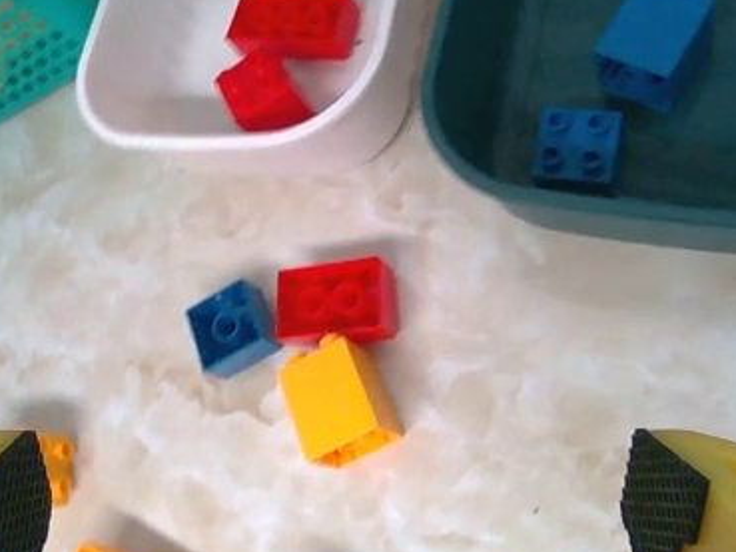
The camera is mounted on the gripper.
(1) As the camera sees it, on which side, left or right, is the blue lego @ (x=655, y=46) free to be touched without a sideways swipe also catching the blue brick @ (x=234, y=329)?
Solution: right
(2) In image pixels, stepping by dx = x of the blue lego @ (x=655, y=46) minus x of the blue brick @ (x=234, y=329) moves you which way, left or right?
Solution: right
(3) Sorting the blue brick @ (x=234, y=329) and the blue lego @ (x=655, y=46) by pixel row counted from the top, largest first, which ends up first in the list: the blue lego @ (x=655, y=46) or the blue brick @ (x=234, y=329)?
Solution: the blue brick
